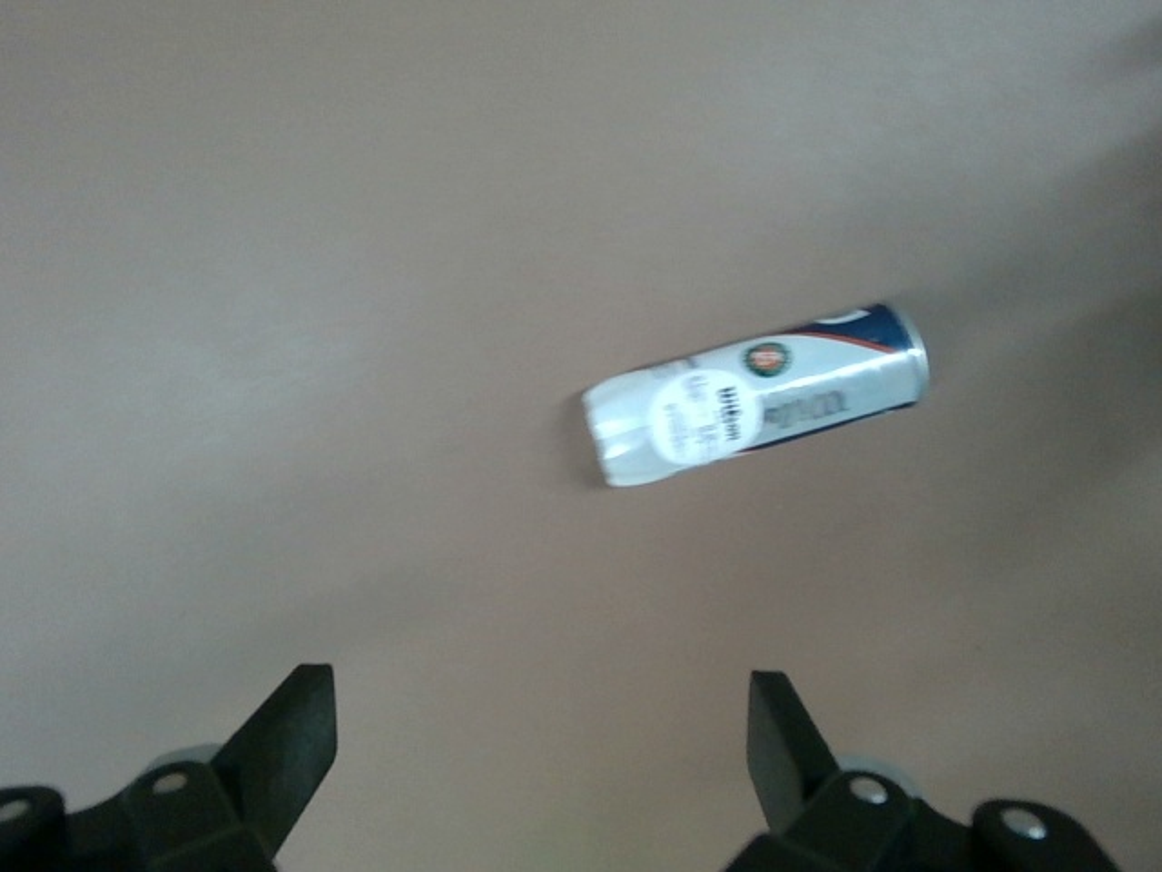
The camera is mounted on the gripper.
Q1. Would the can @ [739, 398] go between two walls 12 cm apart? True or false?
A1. true

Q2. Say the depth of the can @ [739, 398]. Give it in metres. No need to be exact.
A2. It's roughly 0.44 m from the lens.

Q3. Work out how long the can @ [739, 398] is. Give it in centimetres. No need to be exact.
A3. Around 22 cm long.

